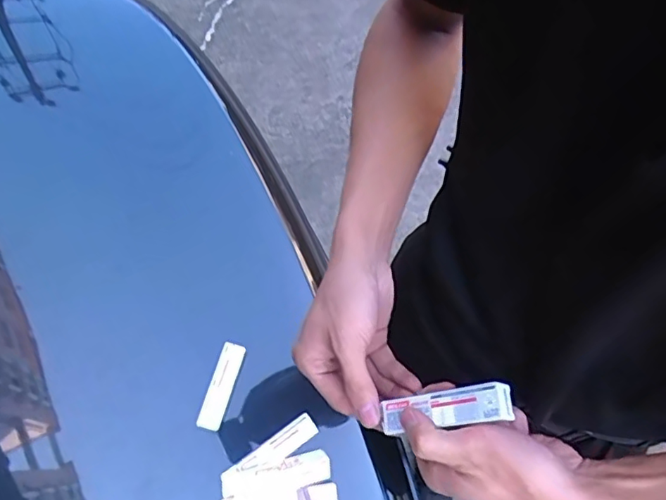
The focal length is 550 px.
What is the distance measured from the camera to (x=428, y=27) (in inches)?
19.61

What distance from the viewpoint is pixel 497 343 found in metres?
0.49

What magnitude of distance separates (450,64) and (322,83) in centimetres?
164.1

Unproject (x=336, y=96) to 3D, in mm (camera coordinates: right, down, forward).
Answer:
(12, -564, 2011)

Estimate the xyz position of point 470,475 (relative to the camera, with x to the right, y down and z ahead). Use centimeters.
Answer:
(9.2, 15.1, 36.6)

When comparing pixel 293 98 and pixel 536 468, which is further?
pixel 293 98

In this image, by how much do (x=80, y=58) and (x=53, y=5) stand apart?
215 mm

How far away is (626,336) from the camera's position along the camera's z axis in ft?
1.21

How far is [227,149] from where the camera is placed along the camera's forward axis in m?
1.85

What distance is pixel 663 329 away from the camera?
1.131 feet

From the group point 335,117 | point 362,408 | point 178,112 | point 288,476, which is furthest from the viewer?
point 335,117

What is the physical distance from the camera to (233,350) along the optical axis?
0.65 m

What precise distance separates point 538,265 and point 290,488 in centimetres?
37.2

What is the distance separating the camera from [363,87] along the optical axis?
19.91 inches

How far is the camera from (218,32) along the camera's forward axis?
7.395 feet

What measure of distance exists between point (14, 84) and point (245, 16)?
108.3cm

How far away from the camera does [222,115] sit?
173.8 centimetres

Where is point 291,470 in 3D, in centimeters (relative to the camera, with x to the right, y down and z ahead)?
(-4.6, 24.2, 60.3)

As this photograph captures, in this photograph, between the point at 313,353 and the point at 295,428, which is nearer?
the point at 313,353

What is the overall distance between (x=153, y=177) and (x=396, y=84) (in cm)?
147.4

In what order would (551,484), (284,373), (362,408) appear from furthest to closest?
(284,373) > (362,408) > (551,484)

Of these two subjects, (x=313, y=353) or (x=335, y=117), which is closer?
(x=313, y=353)

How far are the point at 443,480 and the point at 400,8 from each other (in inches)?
15.43
